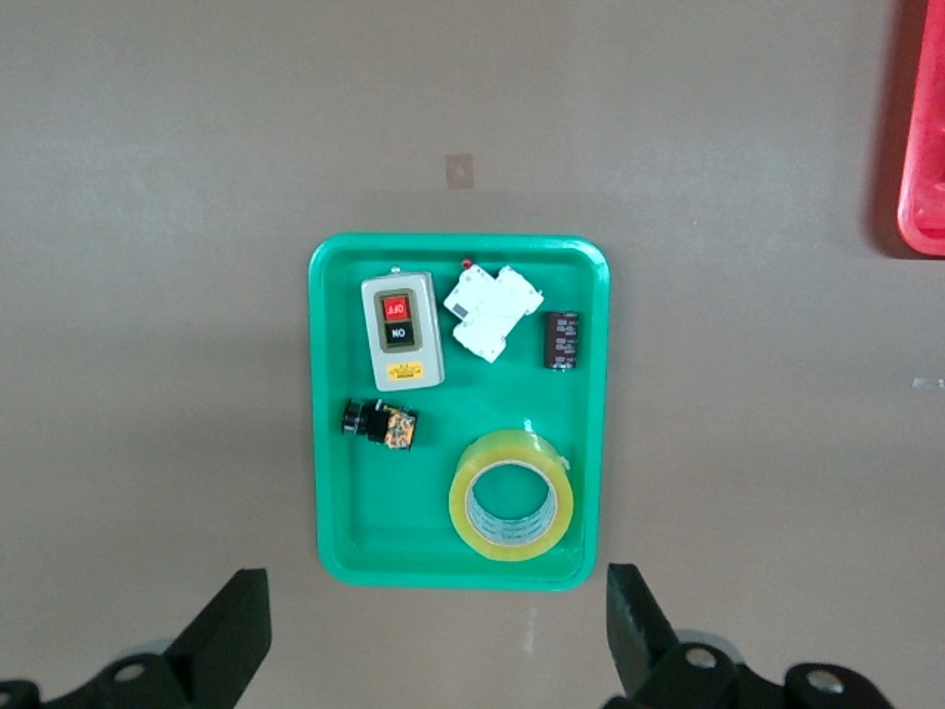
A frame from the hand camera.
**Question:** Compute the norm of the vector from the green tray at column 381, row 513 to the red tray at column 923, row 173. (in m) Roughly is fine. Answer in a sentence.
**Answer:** In the real scene, the green tray at column 381, row 513 and the red tray at column 923, row 173 are separated by 0.58 m, point to point.

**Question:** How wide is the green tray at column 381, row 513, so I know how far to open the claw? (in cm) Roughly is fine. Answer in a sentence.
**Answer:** The estimated width of the green tray at column 381, row 513 is 26 cm.

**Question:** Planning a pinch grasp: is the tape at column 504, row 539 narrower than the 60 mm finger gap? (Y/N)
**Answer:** N

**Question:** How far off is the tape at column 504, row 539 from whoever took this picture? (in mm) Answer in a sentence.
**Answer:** Measured from the camera, the tape at column 504, row 539 is 525 mm away.

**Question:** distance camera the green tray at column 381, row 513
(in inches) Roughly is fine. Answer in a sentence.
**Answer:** The green tray at column 381, row 513 appears at a camera distance of 22 in.

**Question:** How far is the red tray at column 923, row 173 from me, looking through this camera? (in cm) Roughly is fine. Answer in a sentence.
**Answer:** The red tray at column 923, row 173 is at a depth of 49 cm.

